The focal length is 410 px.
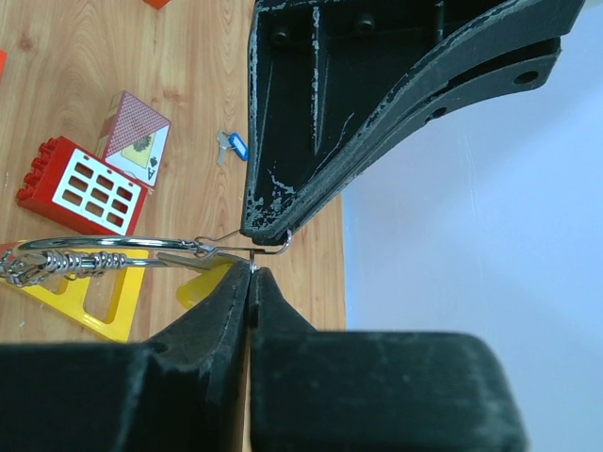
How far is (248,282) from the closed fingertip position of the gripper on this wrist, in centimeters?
2.6

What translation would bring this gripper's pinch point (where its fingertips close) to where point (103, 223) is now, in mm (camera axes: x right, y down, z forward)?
(-162, -19, 205)

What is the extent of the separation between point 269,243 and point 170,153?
374 millimetres

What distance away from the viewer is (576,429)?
1.867 feet

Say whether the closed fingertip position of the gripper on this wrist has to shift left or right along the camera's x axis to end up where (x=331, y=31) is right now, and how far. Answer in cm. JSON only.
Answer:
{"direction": "right", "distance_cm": 2.9}

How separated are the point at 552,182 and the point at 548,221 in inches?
2.41

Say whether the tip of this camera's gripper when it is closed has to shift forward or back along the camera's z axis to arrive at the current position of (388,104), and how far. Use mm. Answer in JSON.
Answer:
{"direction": "back", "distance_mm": 21}

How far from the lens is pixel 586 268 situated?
0.598 metres

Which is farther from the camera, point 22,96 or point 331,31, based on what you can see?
point 22,96

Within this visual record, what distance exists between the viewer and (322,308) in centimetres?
70.7

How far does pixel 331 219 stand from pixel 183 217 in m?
0.355

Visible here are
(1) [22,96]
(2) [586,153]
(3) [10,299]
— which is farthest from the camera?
(2) [586,153]

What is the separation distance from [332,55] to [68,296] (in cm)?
31.6

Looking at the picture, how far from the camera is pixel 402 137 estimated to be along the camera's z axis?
0.498 ft

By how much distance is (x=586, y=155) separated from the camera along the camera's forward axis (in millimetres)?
624

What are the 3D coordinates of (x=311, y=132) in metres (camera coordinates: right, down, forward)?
(0.003, -0.032, 0.138)

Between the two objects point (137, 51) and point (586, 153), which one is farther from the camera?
point (586, 153)

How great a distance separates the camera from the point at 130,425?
0.110 ft

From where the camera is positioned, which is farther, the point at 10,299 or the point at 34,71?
the point at 34,71

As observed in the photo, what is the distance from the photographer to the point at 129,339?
0.395 m

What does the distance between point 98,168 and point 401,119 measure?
310 millimetres

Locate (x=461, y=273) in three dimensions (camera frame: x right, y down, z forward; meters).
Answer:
(0.259, 0.078, 0.684)

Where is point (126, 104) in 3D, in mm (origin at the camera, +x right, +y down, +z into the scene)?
(-183, -126, 406)

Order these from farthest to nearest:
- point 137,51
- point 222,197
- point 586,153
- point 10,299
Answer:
point 586,153
point 222,197
point 137,51
point 10,299

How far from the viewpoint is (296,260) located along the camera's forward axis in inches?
25.92

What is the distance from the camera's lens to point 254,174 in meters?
0.141

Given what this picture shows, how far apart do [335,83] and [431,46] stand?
32 millimetres
